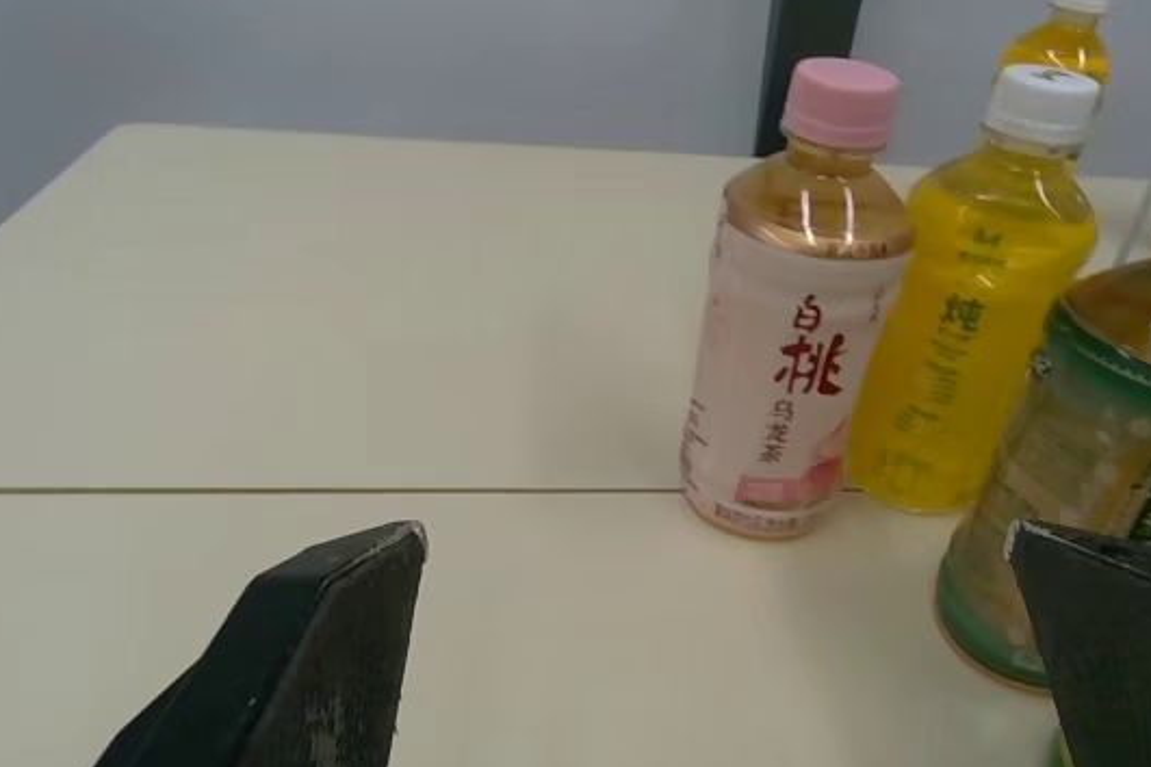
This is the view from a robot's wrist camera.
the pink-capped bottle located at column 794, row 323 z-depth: 25.7 centimeters
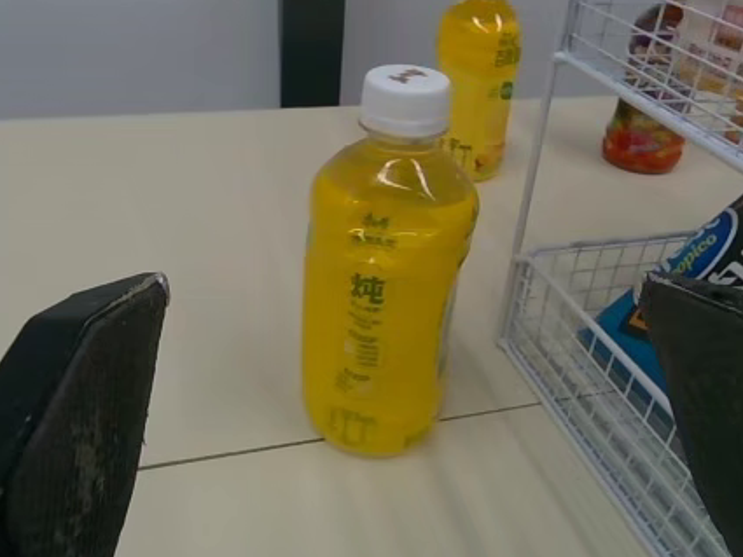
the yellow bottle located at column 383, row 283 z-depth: 24.6 centimeters
